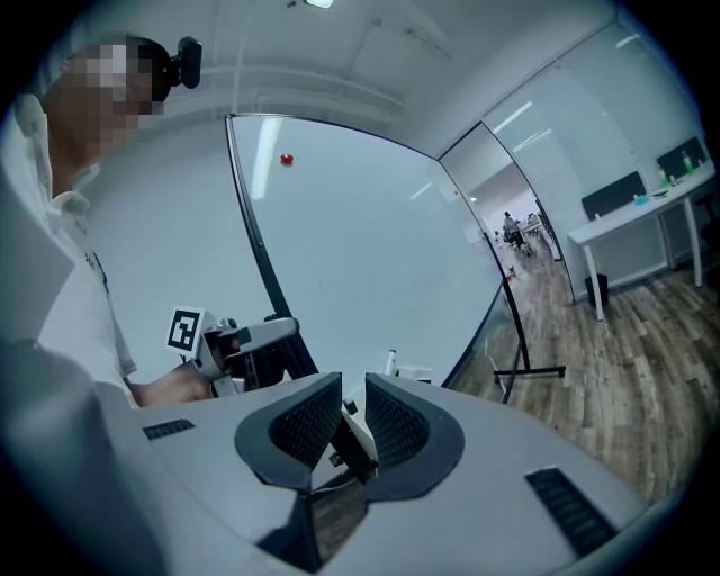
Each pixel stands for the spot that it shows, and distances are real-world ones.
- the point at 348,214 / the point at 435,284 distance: 0.340 m
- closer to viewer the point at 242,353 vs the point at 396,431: the point at 396,431
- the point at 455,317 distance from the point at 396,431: 0.543 m
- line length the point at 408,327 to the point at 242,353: 0.354 m
